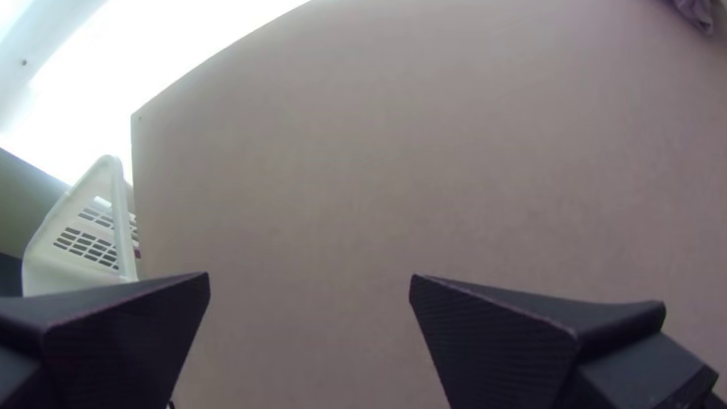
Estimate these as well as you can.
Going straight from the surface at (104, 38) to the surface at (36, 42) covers 14.7 cm.
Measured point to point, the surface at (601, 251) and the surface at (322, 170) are 28.4 cm apart.
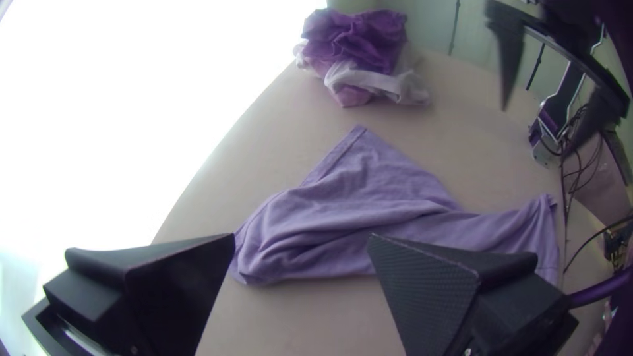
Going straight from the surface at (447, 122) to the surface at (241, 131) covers 42.2 cm.
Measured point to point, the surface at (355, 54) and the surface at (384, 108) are 12.8 cm apart.
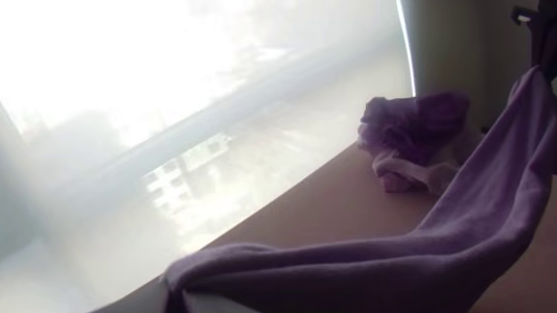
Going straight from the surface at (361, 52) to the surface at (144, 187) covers 82.2 cm.
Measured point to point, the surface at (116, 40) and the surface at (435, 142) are 73.0 cm apart.
